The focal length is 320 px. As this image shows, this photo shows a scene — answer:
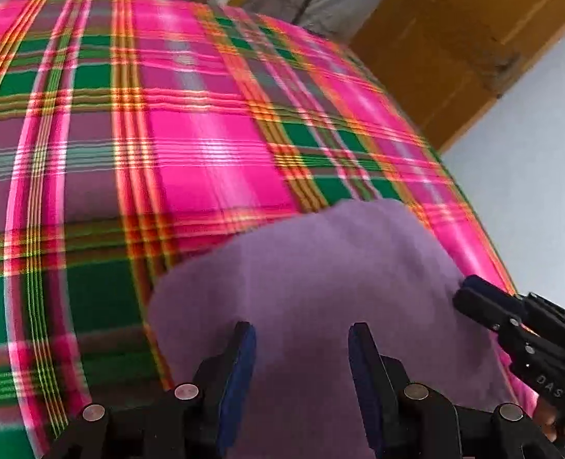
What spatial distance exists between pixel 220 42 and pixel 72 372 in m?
0.40

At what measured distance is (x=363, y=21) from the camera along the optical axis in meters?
1.61

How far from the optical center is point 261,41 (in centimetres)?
43.0

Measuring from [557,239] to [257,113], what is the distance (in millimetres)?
1222

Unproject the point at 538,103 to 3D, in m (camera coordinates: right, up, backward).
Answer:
(1.007, 0.530, -0.898)

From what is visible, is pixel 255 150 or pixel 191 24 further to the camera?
pixel 191 24

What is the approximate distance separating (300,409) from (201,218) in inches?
5.16

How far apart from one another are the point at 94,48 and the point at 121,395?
1.064ft

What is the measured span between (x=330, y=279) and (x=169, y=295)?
9.0 centimetres

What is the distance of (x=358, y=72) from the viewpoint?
0.55 metres

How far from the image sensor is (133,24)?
31.3cm

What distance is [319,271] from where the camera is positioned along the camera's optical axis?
0.587 feet

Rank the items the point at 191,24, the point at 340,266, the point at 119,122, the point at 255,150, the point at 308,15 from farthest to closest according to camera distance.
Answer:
1. the point at 308,15
2. the point at 191,24
3. the point at 255,150
4. the point at 119,122
5. the point at 340,266

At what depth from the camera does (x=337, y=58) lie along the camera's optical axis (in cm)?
53.9

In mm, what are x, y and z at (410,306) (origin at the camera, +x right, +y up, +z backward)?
(86, -51, -198)

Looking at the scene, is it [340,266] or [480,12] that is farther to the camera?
[480,12]

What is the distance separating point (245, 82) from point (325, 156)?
0.12m

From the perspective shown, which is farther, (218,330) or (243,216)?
(243,216)

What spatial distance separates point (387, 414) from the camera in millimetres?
67

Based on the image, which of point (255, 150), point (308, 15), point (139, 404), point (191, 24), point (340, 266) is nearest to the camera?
point (139, 404)

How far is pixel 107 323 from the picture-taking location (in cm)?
14.0

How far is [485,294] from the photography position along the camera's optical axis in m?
0.20

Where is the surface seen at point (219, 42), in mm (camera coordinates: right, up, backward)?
(-87, 249, -368)
